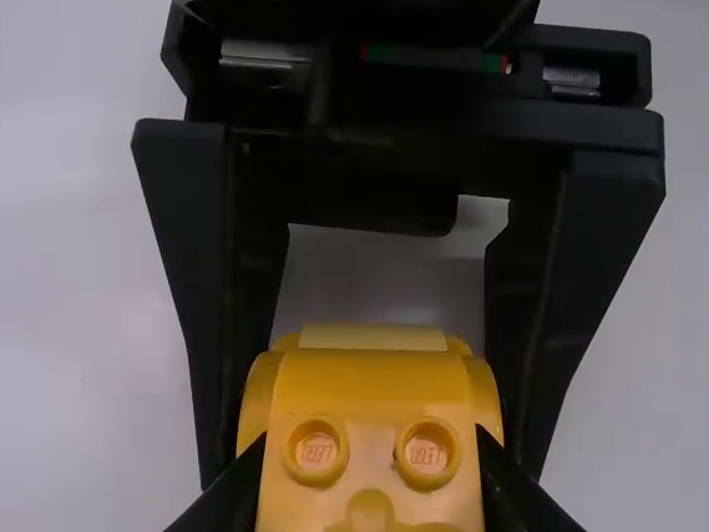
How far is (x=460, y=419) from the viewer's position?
0.250 feet

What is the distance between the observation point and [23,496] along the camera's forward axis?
121 mm

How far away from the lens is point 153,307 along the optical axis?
15.1 centimetres

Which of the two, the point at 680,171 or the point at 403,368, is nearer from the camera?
the point at 403,368

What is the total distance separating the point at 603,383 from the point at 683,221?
76 millimetres

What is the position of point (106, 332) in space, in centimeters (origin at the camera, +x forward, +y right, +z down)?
(14.6, -7.4, 2.0)

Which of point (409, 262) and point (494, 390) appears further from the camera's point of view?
point (409, 262)

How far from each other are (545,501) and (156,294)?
128mm

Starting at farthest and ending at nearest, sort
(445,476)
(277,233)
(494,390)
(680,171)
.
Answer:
(680,171)
(277,233)
(494,390)
(445,476)

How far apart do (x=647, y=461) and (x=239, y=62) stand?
13.8 centimetres

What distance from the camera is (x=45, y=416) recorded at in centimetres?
13.2

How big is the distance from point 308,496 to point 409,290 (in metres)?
0.093

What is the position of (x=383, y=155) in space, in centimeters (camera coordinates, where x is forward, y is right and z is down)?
(9.7, 0.6, -2.2)

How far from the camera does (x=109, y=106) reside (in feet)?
0.678

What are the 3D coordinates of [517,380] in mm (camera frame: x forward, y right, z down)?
(100, 34, 24)

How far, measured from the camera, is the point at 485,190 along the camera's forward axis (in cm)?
10.8

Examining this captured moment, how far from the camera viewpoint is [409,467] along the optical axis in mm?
69

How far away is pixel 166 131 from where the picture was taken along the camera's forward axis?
9.2cm

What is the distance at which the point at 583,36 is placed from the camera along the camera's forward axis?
9.7 cm

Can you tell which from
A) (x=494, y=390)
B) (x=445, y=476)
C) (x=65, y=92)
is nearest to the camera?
(x=445, y=476)

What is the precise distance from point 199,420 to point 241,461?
0.103 ft

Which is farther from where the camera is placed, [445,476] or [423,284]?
[423,284]

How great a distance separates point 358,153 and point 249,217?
2.7cm
